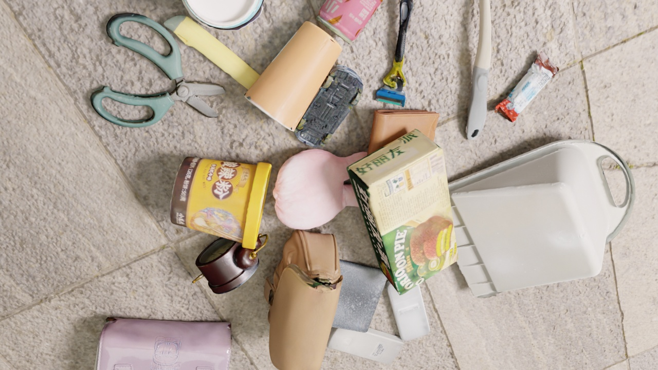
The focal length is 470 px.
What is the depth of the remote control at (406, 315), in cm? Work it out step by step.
Edges: (390, 283), (404, 341)
Physical size across the view ≈ 10.3 cm
Size in pixels = √((404 − 390)² + (341 − 283)²) = 60 px
Depth = focal length × physical size ÷ size in pixels = 470 × 10.3 ÷ 60 = 80.7 cm
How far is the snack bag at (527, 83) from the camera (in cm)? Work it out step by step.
Edges: (549, 59), (504, 116)
Physical size across the view ≈ 10.4 cm
Size in pixels = √((549 − 504)² + (116 − 59)²) = 73 px
Depth = focal length × physical size ÷ size in pixels = 470 × 10.4 ÷ 73 = 67.0 cm
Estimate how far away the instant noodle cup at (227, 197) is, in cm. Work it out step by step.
Edges: (172, 189), (263, 207)
Physical size across the view ≈ 12.5 cm
Size in pixels = √((263 − 172)² + (207 − 189)²) = 93 px
Depth = focal length × physical size ÷ size in pixels = 470 × 12.5 ÷ 93 = 63.2 cm
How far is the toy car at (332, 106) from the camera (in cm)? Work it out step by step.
Edges: (354, 71), (306, 145)
Physical size across the view ≈ 12.0 cm
Size in pixels = √((354 − 306)² + (145 − 71)²) = 88 px
Depth = focal length × physical size ÷ size in pixels = 470 × 12.0 ÷ 88 = 64.1 cm
